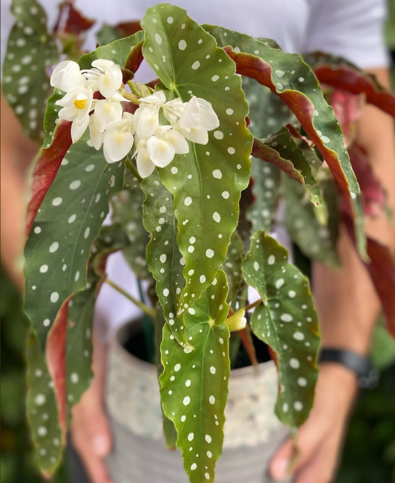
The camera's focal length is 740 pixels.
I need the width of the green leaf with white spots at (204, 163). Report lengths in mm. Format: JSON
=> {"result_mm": 57}
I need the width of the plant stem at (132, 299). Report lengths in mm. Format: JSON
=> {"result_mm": 5}
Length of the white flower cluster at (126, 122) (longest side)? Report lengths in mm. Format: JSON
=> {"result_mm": 98}
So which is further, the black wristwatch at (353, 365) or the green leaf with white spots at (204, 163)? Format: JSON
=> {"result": "black wristwatch"}
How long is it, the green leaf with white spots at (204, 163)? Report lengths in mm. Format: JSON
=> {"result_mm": 171}
